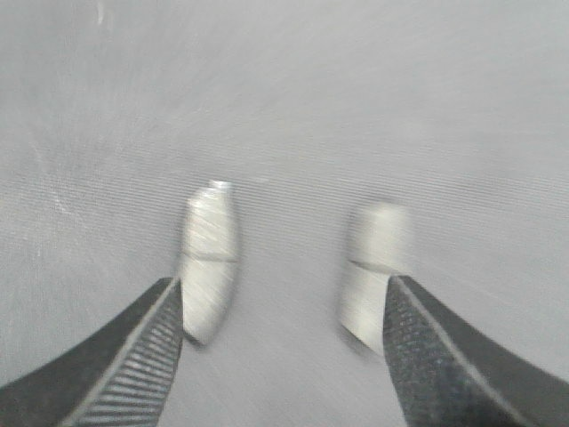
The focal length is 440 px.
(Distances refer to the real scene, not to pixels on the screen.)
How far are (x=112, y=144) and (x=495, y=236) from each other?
0.987ft

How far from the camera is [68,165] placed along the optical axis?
334mm

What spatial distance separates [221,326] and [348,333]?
9.0 centimetres

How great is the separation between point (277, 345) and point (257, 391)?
3.3 centimetres

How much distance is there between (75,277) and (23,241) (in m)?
0.05

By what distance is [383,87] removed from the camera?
14.23 inches

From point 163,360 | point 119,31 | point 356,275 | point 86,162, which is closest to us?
point 163,360

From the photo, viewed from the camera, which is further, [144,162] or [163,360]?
[144,162]

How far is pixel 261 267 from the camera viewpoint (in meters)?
0.32

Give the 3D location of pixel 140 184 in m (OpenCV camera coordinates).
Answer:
(-0.109, -0.011, 0.333)

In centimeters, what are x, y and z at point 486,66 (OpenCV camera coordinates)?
(17.0, -11.2, 37.0)

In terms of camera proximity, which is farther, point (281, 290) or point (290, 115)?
point (290, 115)

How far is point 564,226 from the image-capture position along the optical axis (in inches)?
13.33

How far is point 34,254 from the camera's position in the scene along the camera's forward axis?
0.32 meters

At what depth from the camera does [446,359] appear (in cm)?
8.2

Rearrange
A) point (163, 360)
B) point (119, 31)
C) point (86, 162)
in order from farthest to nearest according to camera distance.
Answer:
1. point (119, 31)
2. point (86, 162)
3. point (163, 360)

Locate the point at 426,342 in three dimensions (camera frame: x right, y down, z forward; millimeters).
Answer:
(30, 30, 92)

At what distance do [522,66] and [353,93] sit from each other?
147mm

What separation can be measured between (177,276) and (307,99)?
0.17m

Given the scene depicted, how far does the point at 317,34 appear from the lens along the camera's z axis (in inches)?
14.60

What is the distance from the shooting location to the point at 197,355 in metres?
0.31

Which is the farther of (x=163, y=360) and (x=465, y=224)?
(x=465, y=224)

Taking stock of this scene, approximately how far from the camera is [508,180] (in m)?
0.35
